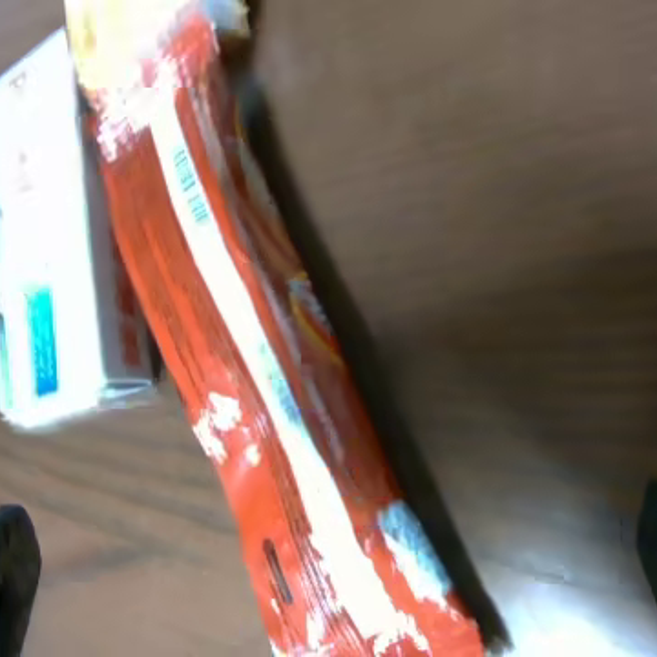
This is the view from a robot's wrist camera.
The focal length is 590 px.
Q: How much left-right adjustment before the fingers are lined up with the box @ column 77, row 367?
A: Left by 7.2 cm
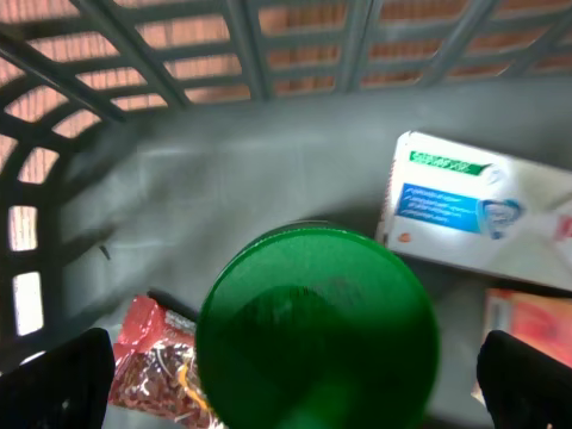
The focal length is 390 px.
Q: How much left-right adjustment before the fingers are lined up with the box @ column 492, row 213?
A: Right by 8.2 cm
